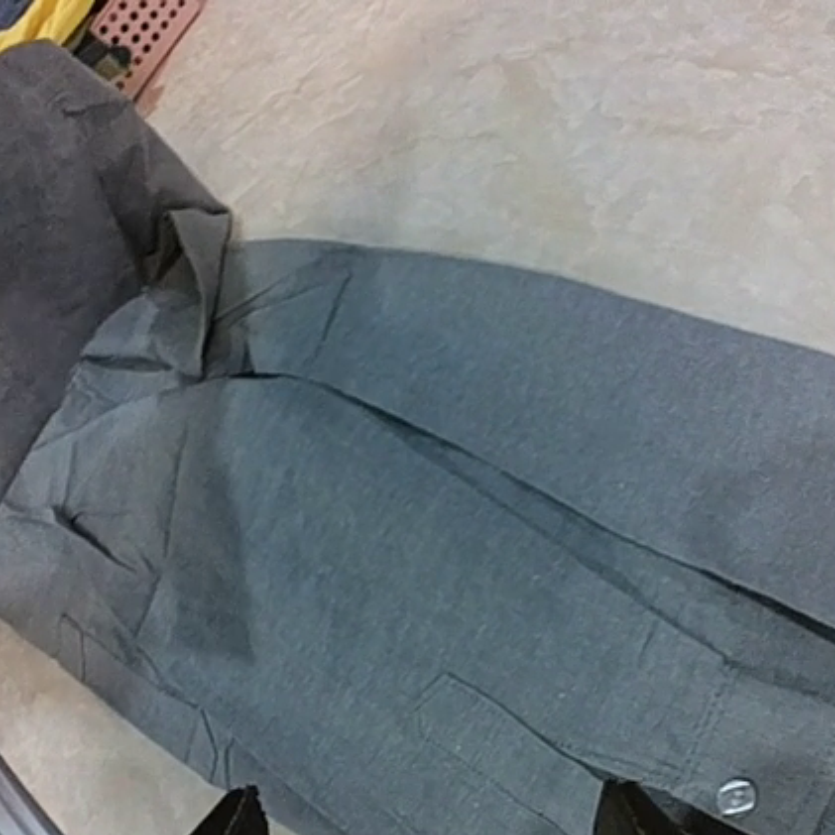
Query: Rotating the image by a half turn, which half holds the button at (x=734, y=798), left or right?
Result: left
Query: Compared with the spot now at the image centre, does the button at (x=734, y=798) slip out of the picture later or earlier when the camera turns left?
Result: earlier
